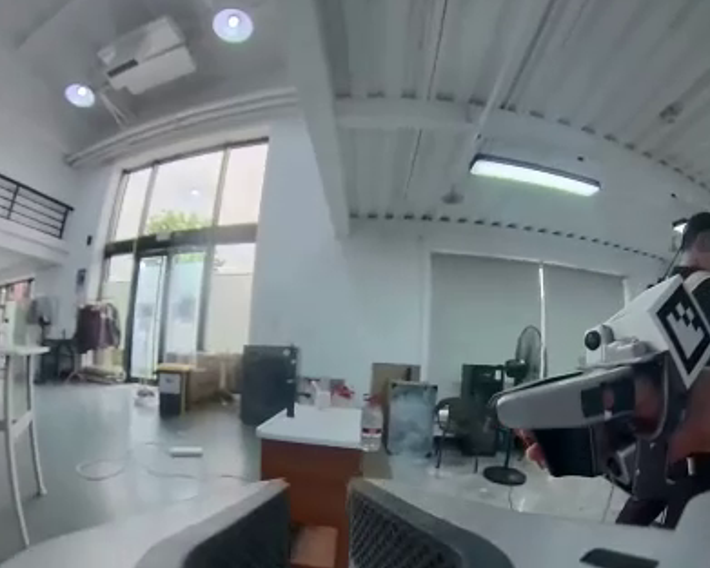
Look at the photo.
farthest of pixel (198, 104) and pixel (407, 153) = pixel (198, 104)
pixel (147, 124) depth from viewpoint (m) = 4.11
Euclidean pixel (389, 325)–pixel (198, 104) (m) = 4.93
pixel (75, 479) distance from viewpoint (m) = 0.78
